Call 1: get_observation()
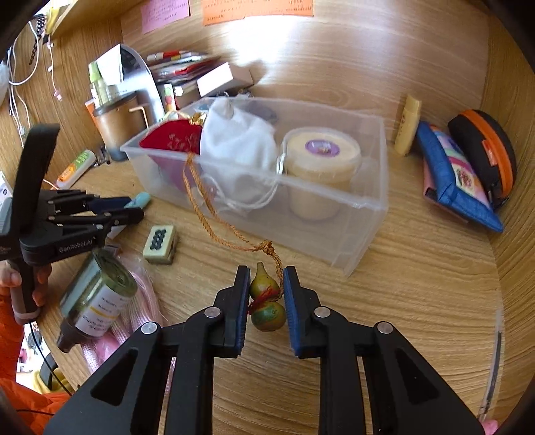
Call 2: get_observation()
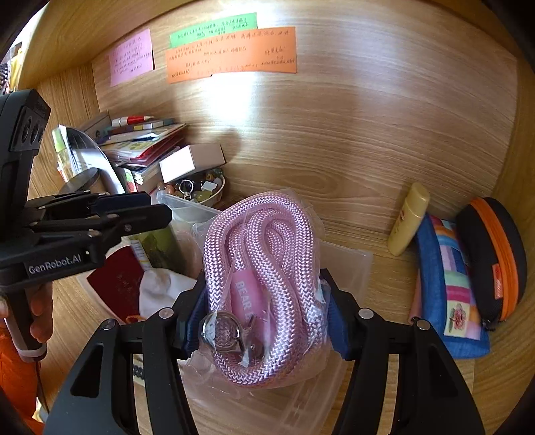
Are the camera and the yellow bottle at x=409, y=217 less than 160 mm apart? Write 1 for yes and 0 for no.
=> 0
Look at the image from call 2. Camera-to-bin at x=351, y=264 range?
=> I'd estimate 177 mm.
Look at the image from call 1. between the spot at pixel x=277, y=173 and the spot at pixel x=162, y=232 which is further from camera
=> It's the spot at pixel x=162, y=232.
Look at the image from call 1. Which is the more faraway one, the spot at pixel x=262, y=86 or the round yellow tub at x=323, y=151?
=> That would be the spot at pixel x=262, y=86.
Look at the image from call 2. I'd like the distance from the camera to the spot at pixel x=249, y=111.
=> The spot at pixel x=249, y=111 sits about 254 mm away.
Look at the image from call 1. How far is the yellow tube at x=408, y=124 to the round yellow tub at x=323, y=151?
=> My estimate is 213 mm.
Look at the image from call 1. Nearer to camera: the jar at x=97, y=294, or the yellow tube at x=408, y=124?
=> The jar is the nearer one.
